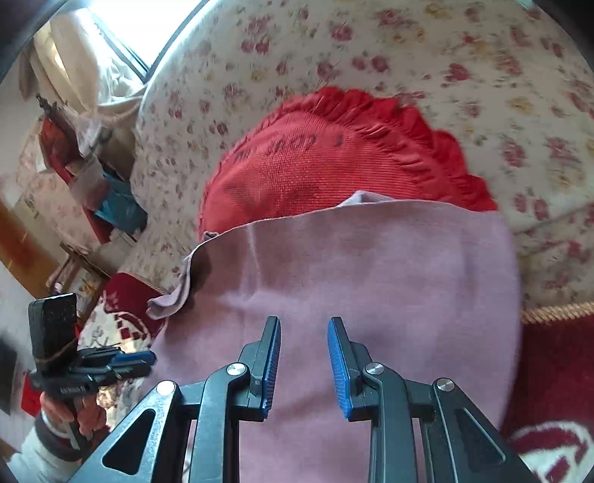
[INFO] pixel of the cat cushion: No cat cushion in this image.
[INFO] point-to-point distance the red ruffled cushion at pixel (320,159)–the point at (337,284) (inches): 3.9
